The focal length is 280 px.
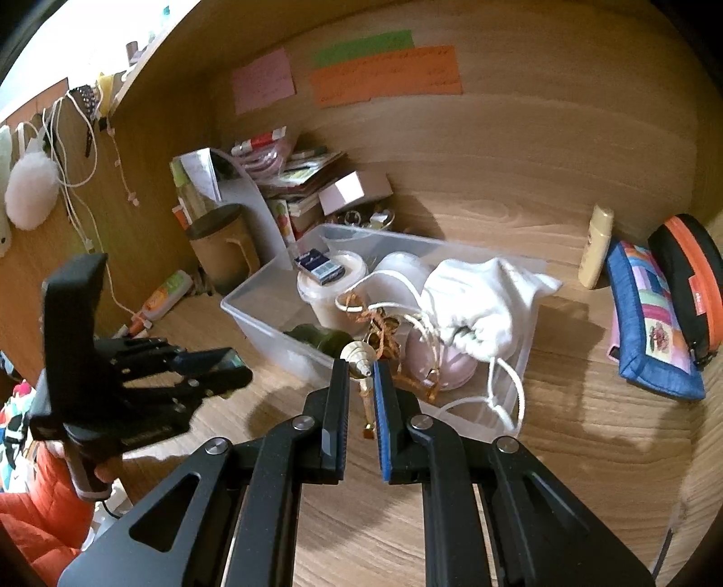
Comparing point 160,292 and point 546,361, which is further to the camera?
point 160,292

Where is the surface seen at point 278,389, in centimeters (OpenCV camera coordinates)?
(-7.5, 8.5, 24.8)

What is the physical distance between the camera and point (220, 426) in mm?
224

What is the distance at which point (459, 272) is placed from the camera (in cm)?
16.9

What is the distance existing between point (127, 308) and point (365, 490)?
0.469 metres

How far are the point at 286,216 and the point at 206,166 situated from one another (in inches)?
5.05

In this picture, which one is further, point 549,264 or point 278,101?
point 278,101

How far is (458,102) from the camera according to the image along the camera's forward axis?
24.3 centimetres

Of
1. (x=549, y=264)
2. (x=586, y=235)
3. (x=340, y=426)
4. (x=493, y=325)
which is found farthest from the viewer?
(x=549, y=264)

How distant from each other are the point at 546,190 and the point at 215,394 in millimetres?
383

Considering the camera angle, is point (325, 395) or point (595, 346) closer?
point (325, 395)

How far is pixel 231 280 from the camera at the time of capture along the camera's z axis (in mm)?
367

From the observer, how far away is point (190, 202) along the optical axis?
0.361m

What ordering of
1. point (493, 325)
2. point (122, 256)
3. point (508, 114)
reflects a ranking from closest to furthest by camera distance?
point (493, 325) < point (508, 114) < point (122, 256)

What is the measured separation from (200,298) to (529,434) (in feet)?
1.532

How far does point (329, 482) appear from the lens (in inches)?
2.52

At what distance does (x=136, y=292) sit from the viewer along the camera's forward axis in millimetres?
376

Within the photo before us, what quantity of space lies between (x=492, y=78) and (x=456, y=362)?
0.968ft

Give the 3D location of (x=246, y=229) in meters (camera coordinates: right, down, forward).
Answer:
(-0.154, -0.099, 0.357)

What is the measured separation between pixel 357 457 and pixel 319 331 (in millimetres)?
106

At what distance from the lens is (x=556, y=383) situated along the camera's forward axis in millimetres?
189

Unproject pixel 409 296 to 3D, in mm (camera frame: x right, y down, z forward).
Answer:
(47, -4, 252)

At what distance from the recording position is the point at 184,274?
0.418 m
